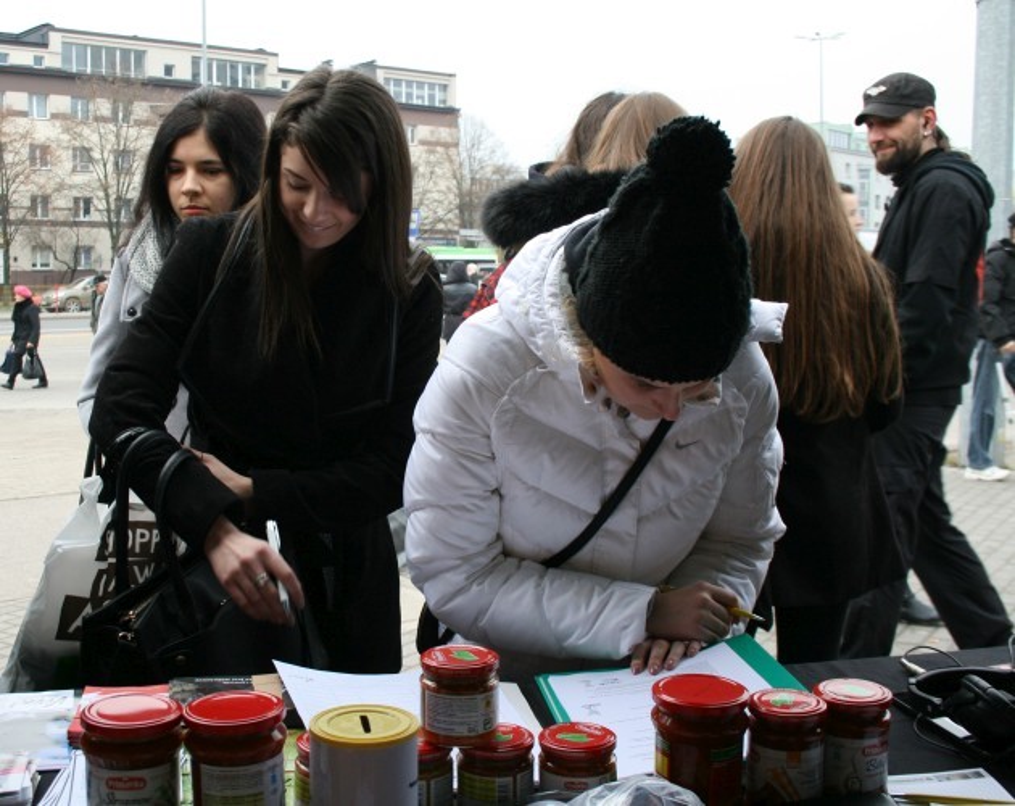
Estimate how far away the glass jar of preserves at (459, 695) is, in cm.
117.0
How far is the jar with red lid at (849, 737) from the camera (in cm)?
120.0
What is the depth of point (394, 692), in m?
1.443
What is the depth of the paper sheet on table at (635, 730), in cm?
153.3
